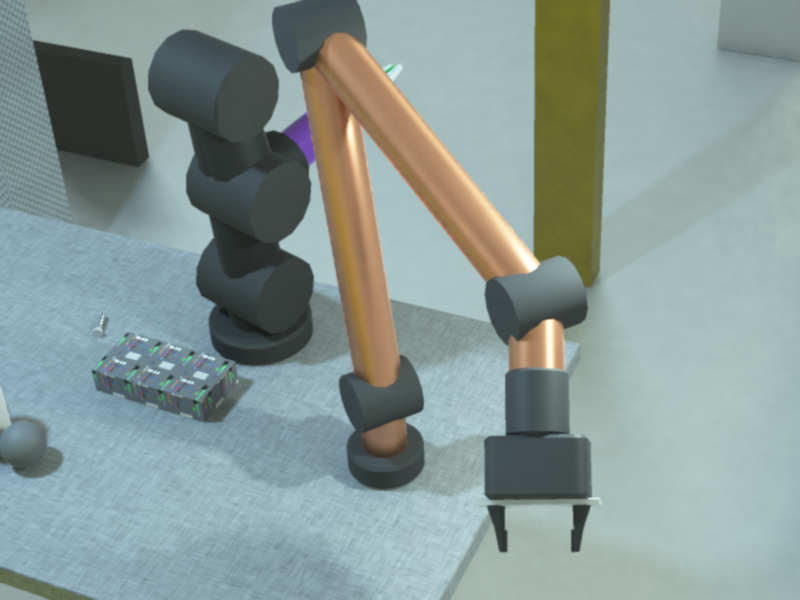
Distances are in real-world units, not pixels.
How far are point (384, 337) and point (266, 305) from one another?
0.275 m

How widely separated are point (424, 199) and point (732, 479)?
1515 millimetres

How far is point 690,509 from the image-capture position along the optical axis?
275.1cm

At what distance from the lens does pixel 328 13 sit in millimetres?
1511

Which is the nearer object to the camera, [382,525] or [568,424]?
[568,424]

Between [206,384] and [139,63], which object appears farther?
[139,63]

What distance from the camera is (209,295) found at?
76.89 inches

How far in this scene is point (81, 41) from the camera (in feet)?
14.323

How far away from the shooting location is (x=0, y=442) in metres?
1.803

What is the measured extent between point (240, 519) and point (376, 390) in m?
0.225

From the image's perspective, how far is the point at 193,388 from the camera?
1873mm

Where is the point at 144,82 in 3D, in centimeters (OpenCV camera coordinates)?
(-71.0, -60.4, 414.9)

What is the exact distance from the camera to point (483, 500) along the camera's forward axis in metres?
1.431

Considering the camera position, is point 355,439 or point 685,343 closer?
point 355,439

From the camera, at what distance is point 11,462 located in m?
1.800

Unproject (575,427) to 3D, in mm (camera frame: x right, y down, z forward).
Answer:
(346, 251, 2943)

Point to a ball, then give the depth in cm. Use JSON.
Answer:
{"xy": [23, 444], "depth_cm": 179.0}

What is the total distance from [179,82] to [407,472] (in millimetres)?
525
